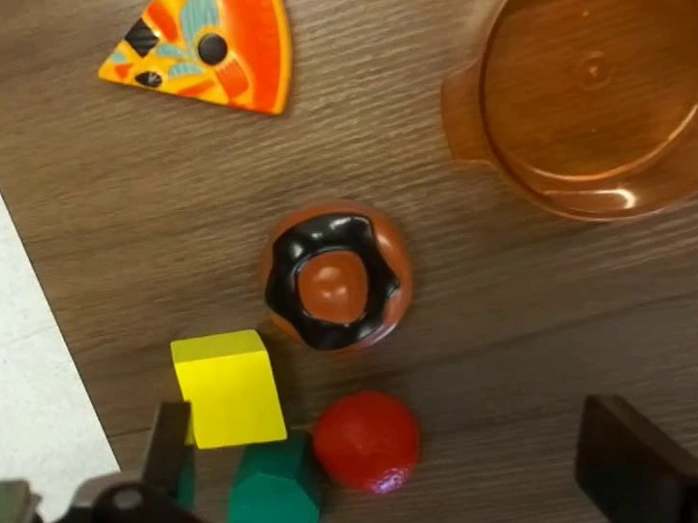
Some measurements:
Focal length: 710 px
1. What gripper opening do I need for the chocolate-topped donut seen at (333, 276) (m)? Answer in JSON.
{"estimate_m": 0.054}
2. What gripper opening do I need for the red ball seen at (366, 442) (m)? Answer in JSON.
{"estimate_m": 0.043}
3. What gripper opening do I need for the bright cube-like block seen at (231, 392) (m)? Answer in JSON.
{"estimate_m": 0.038}
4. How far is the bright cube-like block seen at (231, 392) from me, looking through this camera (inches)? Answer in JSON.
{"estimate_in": 11.2}
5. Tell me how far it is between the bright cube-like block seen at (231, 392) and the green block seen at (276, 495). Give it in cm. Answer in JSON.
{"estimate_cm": 4.5}
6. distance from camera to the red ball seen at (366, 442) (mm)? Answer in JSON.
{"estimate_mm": 274}
